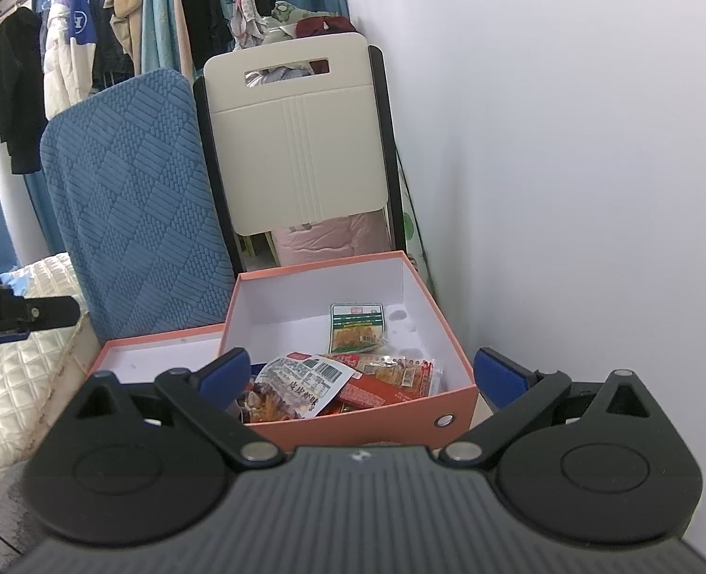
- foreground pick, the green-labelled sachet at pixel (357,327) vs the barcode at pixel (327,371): the barcode
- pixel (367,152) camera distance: 22.1 inches
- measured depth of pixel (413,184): 41.6 inches
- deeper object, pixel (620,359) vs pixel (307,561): pixel (620,359)
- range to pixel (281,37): 37.9 inches
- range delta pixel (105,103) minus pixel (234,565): 14.6 inches
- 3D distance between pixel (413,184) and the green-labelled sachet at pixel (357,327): 25.6 inches
